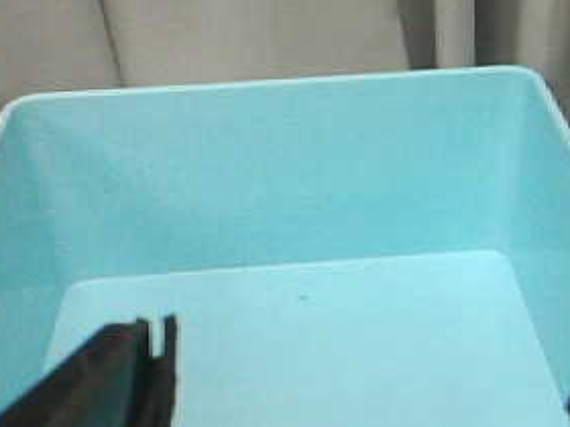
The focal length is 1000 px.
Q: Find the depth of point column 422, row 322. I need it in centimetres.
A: 45.9 cm
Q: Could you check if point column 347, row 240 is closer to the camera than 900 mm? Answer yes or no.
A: yes
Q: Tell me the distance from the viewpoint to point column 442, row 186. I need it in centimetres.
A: 47.6 cm
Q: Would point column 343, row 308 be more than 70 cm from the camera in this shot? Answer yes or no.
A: no
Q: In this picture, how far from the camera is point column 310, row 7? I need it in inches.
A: 24.3 in
